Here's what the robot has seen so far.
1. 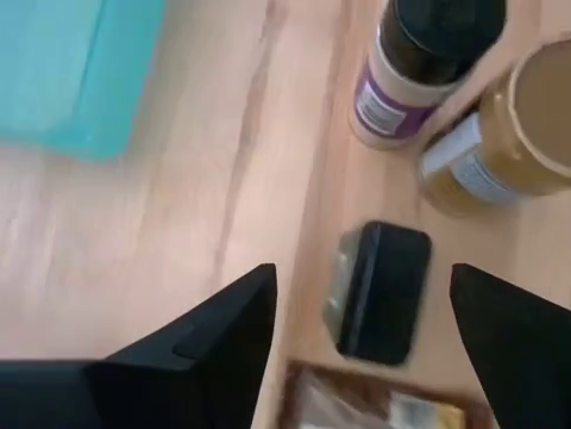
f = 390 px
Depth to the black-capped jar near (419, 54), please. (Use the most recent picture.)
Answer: 13.9 cm
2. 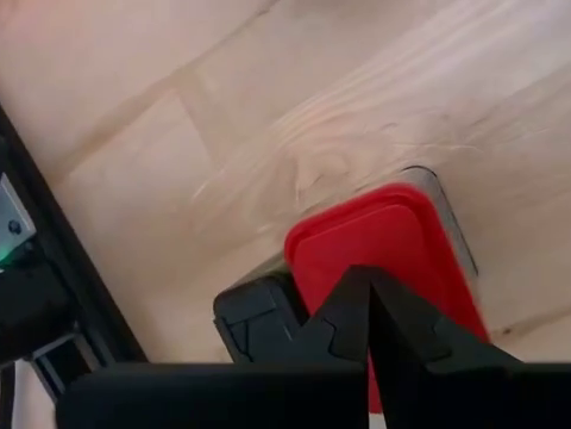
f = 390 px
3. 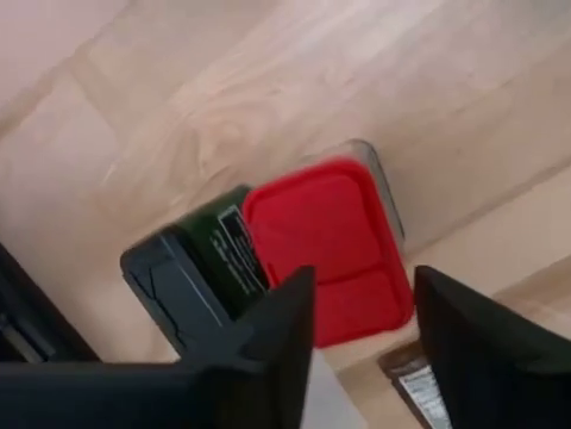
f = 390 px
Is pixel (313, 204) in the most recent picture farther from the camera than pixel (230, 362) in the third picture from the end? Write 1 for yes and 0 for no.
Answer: 1
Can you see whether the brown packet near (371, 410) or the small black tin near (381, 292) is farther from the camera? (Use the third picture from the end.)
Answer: the brown packet
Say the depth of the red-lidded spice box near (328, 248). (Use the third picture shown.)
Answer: 13.0 cm
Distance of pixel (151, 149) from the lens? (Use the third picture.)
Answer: 22.9 cm
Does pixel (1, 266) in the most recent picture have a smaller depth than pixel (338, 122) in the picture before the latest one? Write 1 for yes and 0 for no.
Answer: 0
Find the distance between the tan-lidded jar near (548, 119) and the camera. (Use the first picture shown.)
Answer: 13.2 cm
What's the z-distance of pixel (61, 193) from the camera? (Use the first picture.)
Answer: 24.2 cm
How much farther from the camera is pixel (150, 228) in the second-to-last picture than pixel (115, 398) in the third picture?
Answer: 20.4 cm
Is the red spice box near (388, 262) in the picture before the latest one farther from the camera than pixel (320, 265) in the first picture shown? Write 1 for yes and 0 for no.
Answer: 0
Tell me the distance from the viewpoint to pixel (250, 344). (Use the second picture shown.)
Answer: 12.9 cm
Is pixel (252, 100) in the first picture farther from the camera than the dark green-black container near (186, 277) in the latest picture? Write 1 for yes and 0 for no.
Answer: 1
